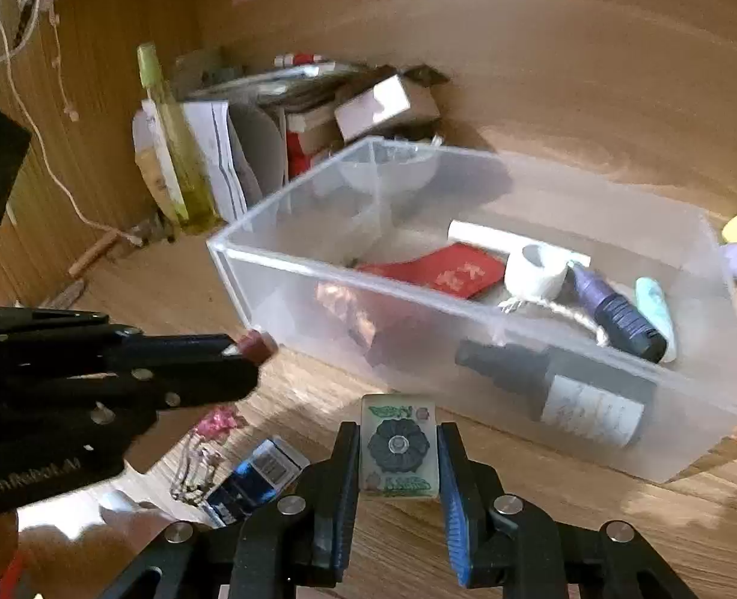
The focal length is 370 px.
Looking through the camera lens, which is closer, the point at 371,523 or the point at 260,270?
the point at 371,523

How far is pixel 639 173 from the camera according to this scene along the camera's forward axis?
0.255 metres

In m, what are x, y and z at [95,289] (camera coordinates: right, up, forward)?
(-0.304, 0.021, 0.333)

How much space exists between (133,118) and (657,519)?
60.5 centimetres

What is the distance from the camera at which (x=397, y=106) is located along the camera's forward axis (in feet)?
0.928

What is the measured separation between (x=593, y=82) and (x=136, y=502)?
0.440 m

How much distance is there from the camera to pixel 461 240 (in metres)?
0.271

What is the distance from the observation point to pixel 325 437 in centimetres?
17.4

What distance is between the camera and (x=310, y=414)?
186mm

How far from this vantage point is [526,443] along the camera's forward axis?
0.509 ft

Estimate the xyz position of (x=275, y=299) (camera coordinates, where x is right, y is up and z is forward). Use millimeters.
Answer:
(-47, 1, 185)

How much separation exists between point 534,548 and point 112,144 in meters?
0.540

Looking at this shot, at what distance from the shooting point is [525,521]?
6.3cm

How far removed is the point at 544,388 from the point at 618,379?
3.1 cm

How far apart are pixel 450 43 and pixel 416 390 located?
1.021ft

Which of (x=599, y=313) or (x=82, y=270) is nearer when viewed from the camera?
(x=599, y=313)

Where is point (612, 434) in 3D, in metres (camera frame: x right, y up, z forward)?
(0.101, -0.053, 0.122)

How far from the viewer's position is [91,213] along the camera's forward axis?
0.371 m

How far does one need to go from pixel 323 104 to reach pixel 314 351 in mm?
235

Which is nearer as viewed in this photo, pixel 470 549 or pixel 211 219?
pixel 470 549

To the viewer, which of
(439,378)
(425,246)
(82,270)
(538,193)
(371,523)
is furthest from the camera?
(82,270)

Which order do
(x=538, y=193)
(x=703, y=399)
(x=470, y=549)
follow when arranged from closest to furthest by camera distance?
1. (x=470, y=549)
2. (x=703, y=399)
3. (x=538, y=193)

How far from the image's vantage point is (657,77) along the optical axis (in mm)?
195
